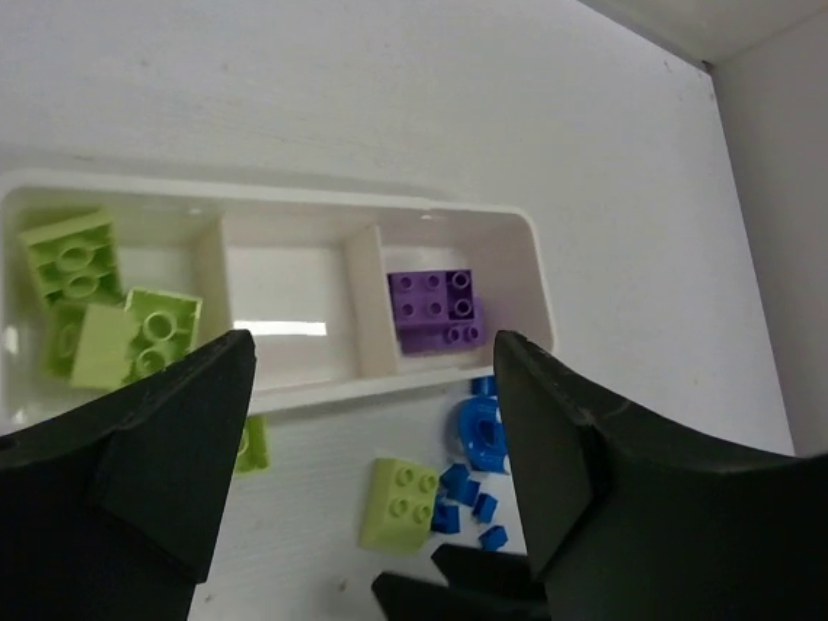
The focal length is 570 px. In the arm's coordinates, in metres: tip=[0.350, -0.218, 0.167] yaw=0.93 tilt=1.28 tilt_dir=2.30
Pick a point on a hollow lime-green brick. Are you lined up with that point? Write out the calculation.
Hollow lime-green brick: pixel (402, 496)
Going straight down, the gripper lands at: (206, 404)
Offset right in the image ≈ 0.103 m
Offset up in the image ≈ -0.045 m
Image right, in the arm's axes = (cos(yaw), sin(yaw)) = (cos(0.93), sin(0.93)) = (0.598, 0.802)
Image up, in the arm's axes = (-sin(yaw), cos(yaw)) = (-0.802, 0.598)
Move = offset right · image right + offset up · image up = 0.103 · (0.598, 0.802) + (-0.045) · (-0.802, 0.598) = (0.098, 0.056) m
New position = tip + move = (0.350, -0.218) + (0.098, 0.056) = (0.448, -0.162) m
Length of the move = √(0.098² + 0.056²) = 0.113 m
Lined up (within 0.02 m)? 0.113 ≥ 0.02, so no
